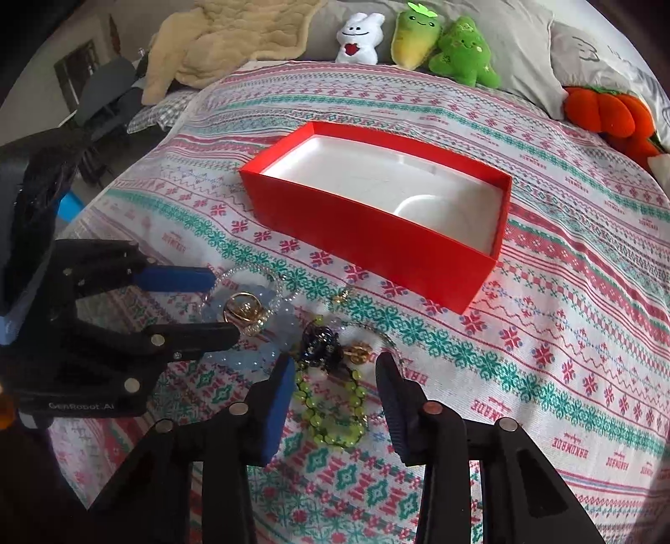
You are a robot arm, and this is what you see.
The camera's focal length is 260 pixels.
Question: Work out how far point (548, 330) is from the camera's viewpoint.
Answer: Somewhere near 0.132m.

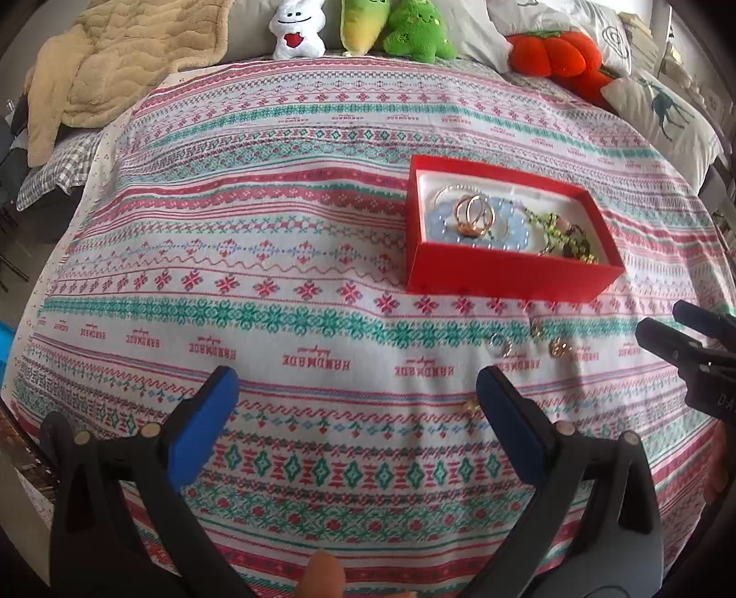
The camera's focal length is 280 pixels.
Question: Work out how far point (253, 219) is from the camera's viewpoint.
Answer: Somewhere near 0.214m.

